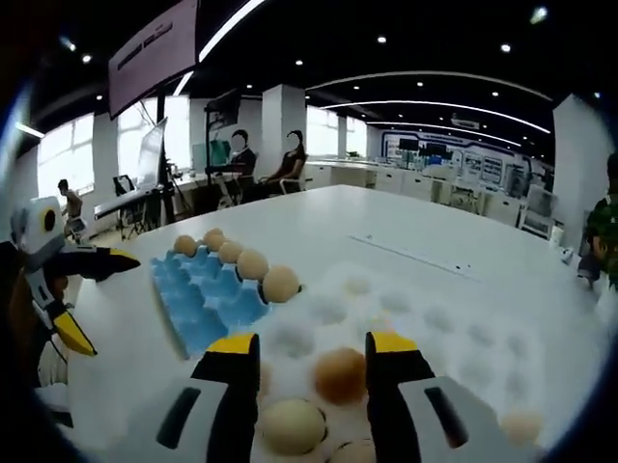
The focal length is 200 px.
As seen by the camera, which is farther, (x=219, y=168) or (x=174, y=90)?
(x=174, y=90)

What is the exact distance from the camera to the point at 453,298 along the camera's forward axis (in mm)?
239

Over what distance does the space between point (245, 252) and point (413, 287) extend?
0.703 feet

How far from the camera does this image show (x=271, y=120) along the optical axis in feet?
12.892

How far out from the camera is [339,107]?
17.682 ft

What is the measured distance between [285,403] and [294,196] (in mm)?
805

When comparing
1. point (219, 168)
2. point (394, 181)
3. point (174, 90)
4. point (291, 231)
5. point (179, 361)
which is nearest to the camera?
point (179, 361)

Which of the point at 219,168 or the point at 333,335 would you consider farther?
the point at 219,168

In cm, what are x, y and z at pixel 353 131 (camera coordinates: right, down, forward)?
(137.8, -354.6, 595.7)

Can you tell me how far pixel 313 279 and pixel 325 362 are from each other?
17.9cm

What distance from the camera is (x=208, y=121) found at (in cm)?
145.1

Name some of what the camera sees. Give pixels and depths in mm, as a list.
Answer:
- egg (340, 374): 111 mm

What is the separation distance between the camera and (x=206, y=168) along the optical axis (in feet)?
5.242

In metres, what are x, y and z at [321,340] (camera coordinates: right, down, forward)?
(0.008, 0.086, 0.157)

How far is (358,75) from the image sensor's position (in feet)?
10.249

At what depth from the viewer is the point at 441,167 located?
2.225 metres

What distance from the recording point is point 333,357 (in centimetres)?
12.3

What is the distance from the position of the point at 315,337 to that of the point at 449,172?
115.39 inches
